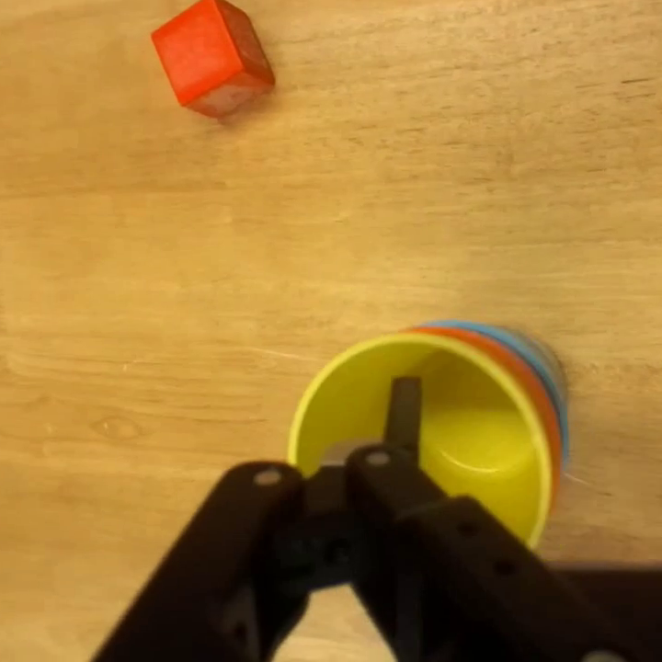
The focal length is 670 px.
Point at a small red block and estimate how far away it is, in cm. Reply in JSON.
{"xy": [212, 58], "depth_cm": 29.4}
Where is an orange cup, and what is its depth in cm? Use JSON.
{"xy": [498, 352], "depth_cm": 21.8}
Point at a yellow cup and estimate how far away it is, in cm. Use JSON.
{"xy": [483, 433], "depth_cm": 27.5}
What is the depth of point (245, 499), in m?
0.107
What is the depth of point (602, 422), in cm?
29.4
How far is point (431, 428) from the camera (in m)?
0.277
